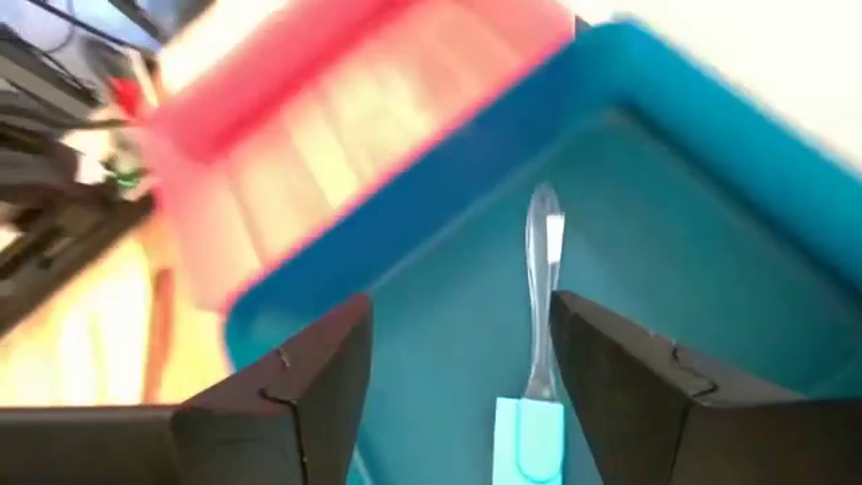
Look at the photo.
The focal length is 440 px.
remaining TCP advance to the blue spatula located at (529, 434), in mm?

Still 67 mm.

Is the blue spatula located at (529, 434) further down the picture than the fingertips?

Yes.

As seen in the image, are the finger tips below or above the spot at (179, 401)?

The finger tips appear above the spot at (179, 401) in the image.

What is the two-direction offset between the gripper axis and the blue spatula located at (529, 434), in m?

Shift 0.038 m right and 0.105 m down.

